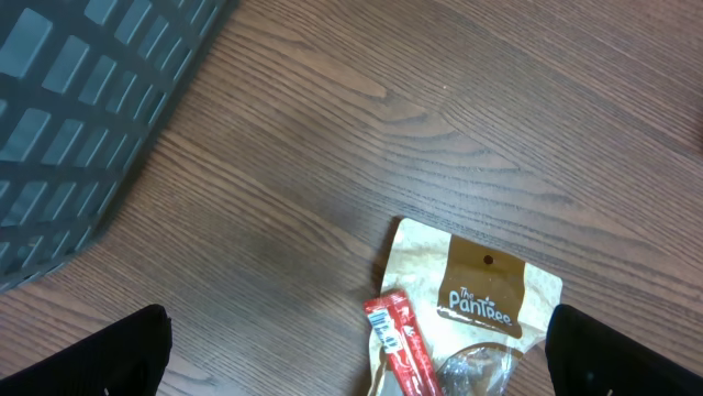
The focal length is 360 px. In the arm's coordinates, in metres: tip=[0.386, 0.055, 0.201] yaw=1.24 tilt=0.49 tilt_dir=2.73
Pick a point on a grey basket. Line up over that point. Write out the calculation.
Grey basket: at (101, 56)
Spot straight below the gripper: (340, 246)
Error right in the image ≈ -0.120 m
Error up in the image ≈ 0.104 m
Image right, in the arm's axes = (cos(yaw), sin(yaw)) = (cos(1.24), sin(1.24)) = (0.325, 0.946)
Image up, in the arm's axes = (-sin(yaw), cos(yaw)) = (-0.946, 0.325)
Move = error right × image right + error up × image up = -0.120 × (0.325, 0.946) + 0.104 × (-0.946, 0.325) = (-0.137, -0.080) m
New position = tip + move = (0.386, 0.055) + (-0.137, -0.080) = (0.249, -0.025) m
Distance to move = √((-0.137)² + (-0.080)²) = 0.159 m
Lined up already (within 0.02 m)? 0.159 ≥ 0.02, so no
